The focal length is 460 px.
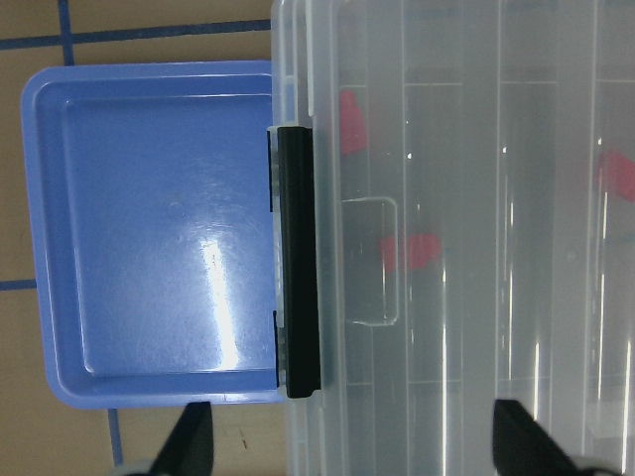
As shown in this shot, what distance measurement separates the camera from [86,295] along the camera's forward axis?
473 millimetres

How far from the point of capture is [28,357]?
0.483m

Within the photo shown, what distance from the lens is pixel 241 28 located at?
1.488 feet

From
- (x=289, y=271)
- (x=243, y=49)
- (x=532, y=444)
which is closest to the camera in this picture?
(x=532, y=444)

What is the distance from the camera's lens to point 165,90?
0.448 m

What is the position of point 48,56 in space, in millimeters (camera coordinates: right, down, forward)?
(-273, -181, 456)

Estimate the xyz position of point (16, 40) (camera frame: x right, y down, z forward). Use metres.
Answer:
(-0.304, -0.197, 0.455)

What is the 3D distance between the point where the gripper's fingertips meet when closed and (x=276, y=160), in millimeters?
180

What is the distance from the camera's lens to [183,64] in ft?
1.422

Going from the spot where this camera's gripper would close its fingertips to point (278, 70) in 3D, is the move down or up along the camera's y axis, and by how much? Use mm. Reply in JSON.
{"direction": "up", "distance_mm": 166}

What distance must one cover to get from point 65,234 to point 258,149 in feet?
0.698

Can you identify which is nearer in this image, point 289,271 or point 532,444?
point 532,444

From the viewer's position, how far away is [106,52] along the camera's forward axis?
455mm

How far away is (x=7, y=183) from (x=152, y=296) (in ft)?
0.609

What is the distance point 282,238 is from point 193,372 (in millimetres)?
258

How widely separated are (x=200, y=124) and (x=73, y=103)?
0.416ft

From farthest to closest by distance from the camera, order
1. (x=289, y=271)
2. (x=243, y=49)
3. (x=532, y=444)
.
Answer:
(x=243, y=49) → (x=289, y=271) → (x=532, y=444)

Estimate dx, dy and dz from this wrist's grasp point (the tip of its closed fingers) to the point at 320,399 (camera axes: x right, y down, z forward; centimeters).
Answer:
(-1.2, 5.3, 15.5)

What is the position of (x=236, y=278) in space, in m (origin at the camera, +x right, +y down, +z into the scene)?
(-0.088, 0.042, 0.473)

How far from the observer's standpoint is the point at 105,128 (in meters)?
0.458

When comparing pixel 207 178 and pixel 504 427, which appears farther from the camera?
pixel 207 178

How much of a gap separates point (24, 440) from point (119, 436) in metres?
0.105

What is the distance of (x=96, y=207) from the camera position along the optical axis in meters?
0.465

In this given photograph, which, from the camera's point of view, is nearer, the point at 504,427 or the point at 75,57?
the point at 504,427

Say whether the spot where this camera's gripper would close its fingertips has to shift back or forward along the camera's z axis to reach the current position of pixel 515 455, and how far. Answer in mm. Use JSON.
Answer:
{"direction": "back", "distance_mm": 32}

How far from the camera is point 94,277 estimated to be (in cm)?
47.2

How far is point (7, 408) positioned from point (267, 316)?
11.73 inches
